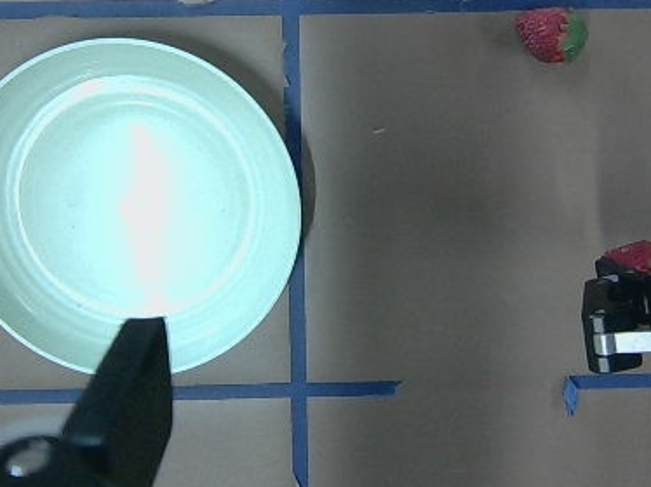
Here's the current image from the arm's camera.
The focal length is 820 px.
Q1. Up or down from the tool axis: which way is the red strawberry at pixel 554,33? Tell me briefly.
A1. You'd move up.

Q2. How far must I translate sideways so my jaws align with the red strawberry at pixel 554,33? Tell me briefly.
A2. Approximately 8.9 cm to the right.

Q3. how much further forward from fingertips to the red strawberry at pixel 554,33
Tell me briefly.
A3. Still 29.2 cm.

